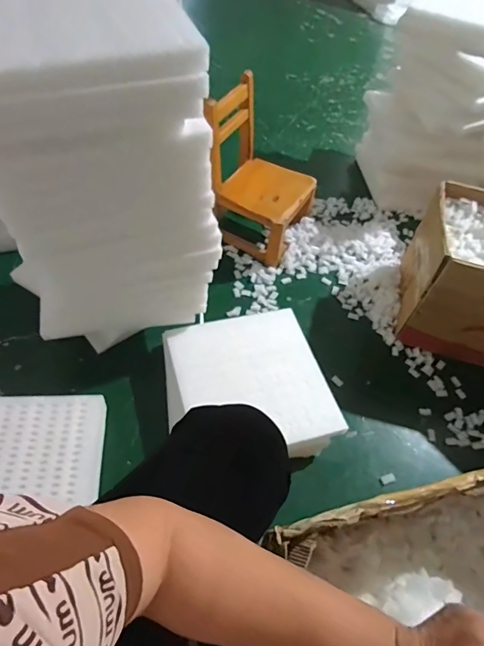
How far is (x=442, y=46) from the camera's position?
119.3 cm

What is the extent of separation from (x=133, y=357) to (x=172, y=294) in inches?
9.00

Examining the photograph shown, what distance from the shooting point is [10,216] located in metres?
0.641

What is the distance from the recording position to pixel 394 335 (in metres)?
1.170

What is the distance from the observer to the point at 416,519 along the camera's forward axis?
2.347 feet

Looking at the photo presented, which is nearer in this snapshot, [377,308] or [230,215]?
[377,308]

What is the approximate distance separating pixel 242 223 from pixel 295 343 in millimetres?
535

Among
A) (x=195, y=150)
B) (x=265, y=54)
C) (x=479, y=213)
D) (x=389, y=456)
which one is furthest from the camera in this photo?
(x=265, y=54)

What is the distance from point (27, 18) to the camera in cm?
58.6

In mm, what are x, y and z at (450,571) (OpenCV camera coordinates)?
(330, 394, 662)

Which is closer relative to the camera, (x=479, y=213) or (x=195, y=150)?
(x=195, y=150)

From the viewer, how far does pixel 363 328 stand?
3.916 ft

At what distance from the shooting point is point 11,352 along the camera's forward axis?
101.4cm

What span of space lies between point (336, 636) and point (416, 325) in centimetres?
94.0

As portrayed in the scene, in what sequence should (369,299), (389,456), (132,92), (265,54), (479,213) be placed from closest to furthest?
(132,92) < (389,456) < (479,213) < (369,299) < (265,54)

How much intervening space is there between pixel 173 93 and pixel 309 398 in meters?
0.638

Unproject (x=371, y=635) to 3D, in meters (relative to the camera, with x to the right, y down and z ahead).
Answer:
(0.099, 0.237, 0.316)

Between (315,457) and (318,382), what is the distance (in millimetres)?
168

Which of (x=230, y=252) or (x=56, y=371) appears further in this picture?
(x=230, y=252)

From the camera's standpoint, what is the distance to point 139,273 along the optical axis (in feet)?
2.915

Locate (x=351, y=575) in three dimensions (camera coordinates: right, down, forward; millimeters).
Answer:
(165, 381, 628)

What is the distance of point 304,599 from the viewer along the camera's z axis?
327 millimetres

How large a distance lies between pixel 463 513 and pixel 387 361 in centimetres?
47.1
